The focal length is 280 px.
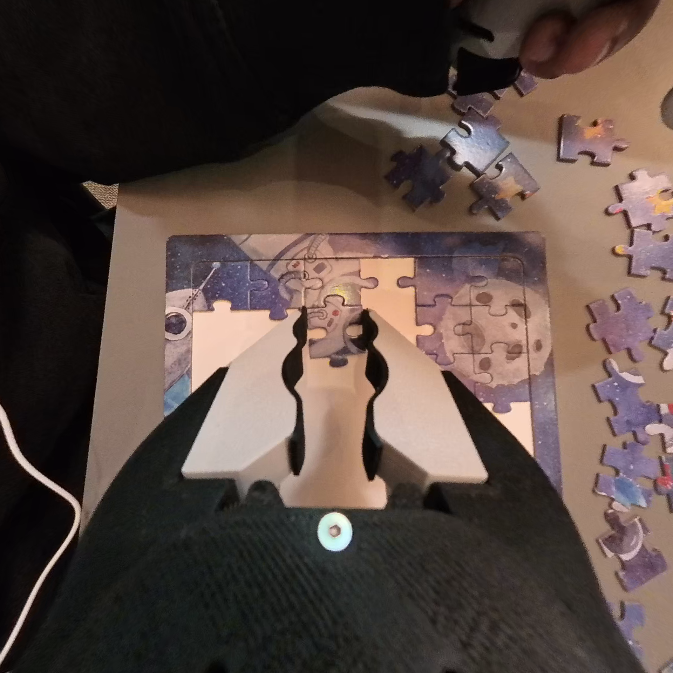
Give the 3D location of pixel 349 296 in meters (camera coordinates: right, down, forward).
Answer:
(0.007, -0.023, 0.161)

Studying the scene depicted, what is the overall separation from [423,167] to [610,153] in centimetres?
11.1

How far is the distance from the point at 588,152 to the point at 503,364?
0.138 meters

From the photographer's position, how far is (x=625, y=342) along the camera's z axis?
162 millimetres

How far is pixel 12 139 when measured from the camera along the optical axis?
0.468ft

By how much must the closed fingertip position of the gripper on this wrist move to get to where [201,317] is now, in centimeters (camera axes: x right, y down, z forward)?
(-7.6, 0.4, 0.7)

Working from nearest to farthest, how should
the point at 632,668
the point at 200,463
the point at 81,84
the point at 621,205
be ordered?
the point at 632,668 → the point at 200,463 → the point at 81,84 → the point at 621,205

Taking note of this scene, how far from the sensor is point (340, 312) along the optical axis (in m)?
0.161

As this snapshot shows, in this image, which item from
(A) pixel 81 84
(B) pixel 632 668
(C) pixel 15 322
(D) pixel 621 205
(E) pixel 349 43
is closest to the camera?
(B) pixel 632 668

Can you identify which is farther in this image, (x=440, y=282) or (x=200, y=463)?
(x=440, y=282)

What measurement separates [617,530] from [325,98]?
270mm

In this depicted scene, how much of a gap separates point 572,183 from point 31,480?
343 mm

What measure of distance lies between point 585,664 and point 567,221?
20.0 centimetres

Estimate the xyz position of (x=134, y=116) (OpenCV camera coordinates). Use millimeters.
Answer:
(-93, -101, 129)

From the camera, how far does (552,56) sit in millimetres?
101

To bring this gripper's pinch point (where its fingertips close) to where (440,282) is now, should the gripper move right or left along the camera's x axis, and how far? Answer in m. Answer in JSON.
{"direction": "right", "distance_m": 0.060}

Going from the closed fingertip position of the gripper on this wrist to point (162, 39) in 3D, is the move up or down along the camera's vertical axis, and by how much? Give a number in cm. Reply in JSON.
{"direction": "up", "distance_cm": 9.7}

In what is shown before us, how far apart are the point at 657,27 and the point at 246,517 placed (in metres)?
0.334

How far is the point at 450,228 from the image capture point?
0.165 metres

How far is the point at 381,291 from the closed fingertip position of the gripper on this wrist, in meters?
0.030

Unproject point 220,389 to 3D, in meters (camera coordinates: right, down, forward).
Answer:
(-0.035, 0.016, 0.085)

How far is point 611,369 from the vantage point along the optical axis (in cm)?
16.1

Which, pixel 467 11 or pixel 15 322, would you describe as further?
pixel 15 322

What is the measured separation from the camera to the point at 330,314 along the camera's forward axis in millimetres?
160

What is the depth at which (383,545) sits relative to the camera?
0.157ft

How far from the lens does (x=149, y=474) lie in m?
0.062
